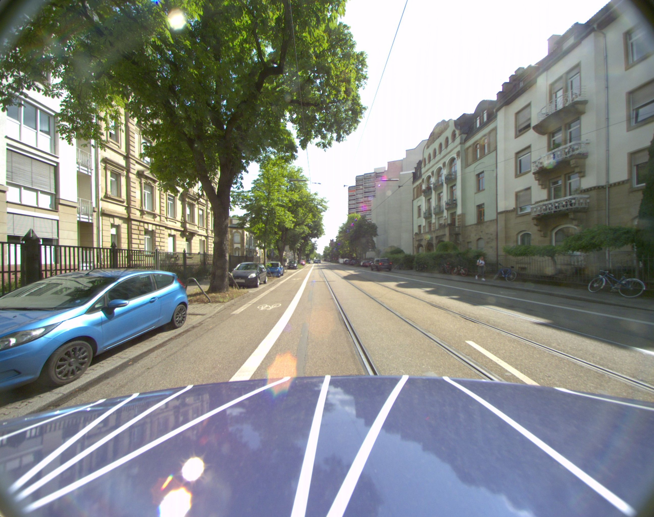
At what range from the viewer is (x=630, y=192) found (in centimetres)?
1298

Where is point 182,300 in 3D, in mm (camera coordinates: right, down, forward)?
(-3680, 977, 5781)

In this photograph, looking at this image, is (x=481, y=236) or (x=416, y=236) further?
(x=416, y=236)

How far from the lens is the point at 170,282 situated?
5606 millimetres

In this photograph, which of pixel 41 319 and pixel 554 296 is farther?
pixel 554 296

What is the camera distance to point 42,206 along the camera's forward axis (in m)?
12.0

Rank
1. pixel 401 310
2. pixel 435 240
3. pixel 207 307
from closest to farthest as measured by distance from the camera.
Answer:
1. pixel 401 310
2. pixel 207 307
3. pixel 435 240

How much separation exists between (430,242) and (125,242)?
116 feet

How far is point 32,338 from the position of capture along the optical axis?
9.39 feet

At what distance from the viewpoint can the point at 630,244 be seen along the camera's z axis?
32.6 feet

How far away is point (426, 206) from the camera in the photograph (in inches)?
1434

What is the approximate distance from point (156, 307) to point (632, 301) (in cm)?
1503

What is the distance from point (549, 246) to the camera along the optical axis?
15.2 meters

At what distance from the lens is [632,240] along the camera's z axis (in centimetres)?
932

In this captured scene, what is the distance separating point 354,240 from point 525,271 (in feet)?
135

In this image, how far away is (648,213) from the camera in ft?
27.6

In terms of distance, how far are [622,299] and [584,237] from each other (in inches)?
157

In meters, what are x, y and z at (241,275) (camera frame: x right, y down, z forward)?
(-4.90, 0.83, 12.94)

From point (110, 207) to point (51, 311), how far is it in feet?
52.5

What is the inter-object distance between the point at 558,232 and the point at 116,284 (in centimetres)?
2499

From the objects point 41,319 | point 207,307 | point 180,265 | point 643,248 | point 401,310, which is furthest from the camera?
point 180,265

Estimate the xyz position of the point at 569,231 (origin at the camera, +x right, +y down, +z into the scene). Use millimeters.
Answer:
(19229, -2353, 18341)

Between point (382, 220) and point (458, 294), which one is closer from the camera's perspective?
point (458, 294)
